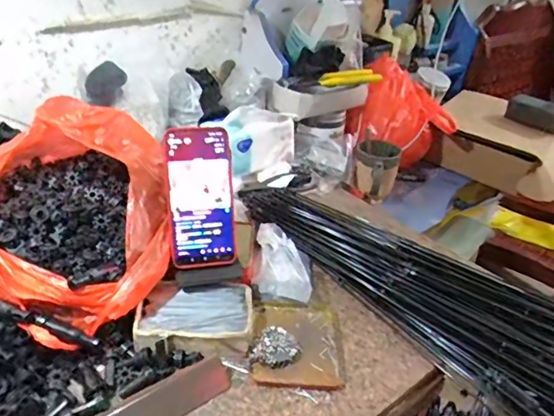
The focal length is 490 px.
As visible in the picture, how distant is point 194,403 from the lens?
0.499 meters

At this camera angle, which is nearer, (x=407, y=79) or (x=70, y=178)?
(x=70, y=178)

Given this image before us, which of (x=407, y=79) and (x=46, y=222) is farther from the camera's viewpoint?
(x=407, y=79)

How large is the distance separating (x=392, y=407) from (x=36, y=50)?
720mm

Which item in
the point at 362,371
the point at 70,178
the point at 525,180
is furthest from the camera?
the point at 525,180

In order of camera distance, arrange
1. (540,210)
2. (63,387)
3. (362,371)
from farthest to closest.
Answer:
(540,210) > (362,371) > (63,387)

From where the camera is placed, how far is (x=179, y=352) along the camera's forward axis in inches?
21.08

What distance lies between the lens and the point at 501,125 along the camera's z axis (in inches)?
46.28

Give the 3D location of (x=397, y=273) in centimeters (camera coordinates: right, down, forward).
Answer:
(16.0, 8.7, 66.0)

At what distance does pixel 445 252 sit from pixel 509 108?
63.7 cm

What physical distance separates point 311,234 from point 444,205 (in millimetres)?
561

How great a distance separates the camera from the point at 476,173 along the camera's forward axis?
1.114m

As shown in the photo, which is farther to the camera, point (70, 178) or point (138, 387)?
point (70, 178)

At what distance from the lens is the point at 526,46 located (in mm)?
1275

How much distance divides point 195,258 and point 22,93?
43.5 centimetres

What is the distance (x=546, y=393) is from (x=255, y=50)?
0.754m

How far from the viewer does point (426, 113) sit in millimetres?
1014

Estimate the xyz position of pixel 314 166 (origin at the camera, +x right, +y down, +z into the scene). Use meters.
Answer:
(0.069, -0.076, 0.920)

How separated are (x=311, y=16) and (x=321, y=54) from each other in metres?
0.180

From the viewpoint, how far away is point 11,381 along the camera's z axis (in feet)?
1.558

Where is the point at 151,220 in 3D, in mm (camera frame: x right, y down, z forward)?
(-146, 15, 573)

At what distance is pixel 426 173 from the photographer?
3.549 feet

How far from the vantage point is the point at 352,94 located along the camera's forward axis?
100.0cm
